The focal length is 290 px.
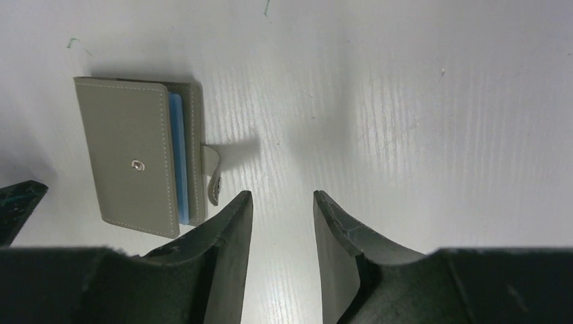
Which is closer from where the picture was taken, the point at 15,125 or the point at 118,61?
the point at 118,61

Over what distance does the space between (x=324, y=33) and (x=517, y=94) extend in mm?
113

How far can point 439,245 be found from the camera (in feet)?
0.654

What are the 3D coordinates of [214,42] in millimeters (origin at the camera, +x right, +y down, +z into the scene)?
(-43, -74, 178)

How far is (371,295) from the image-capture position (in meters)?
0.052

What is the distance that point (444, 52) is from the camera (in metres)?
0.161

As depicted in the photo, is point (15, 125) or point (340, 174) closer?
point (340, 174)

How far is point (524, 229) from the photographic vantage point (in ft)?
0.612

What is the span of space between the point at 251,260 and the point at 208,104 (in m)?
0.123

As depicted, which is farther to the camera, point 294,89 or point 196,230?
point 294,89

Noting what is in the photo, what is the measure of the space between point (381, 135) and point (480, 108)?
0.057m

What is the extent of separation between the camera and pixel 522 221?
0.185 m

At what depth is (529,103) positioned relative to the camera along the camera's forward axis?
16.3 cm

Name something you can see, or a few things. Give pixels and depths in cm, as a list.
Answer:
- blue card (176, 159): 19.0 cm

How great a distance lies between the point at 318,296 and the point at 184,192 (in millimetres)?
131

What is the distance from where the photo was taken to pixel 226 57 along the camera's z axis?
180mm

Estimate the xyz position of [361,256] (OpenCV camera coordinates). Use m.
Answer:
(0.018, 0.021, 0.067)

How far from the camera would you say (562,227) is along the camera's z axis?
18.2 centimetres
